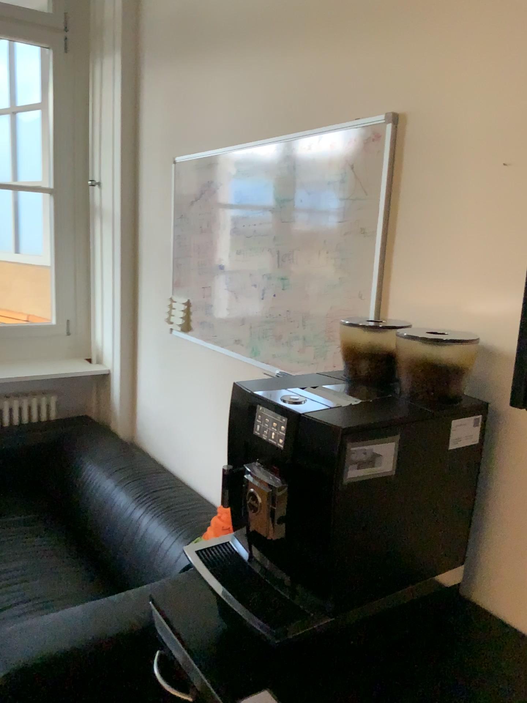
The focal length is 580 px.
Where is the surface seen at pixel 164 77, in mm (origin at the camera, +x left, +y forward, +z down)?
(397, 2369, -1083)

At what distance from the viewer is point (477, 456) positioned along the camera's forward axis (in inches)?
46.9

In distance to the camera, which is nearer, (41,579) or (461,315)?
(461,315)

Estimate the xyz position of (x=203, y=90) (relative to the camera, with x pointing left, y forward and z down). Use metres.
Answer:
(0.21, 2.10, -0.91)

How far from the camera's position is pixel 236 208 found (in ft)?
6.36

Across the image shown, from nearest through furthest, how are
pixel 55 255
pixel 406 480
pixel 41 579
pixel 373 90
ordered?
pixel 406 480, pixel 373 90, pixel 41 579, pixel 55 255

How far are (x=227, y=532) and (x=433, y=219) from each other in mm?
912

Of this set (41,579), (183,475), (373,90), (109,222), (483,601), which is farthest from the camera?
(109,222)

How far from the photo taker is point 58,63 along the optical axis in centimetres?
302

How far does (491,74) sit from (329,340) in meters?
0.72

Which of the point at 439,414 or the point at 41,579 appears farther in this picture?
the point at 41,579

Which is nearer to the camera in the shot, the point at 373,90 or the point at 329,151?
the point at 373,90

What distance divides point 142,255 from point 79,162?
81 centimetres

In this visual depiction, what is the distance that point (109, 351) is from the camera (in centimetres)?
312

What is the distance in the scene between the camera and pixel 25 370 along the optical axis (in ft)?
10.1

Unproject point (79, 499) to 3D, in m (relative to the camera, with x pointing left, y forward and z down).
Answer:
(0.78, 2.48, 0.66)

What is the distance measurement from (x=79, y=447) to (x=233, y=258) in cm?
133

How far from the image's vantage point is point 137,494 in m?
2.25

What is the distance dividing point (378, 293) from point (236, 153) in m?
0.80

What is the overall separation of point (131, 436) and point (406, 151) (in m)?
2.04

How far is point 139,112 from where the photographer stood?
2611mm

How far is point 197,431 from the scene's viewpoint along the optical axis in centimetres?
227

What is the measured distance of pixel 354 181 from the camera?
145 centimetres
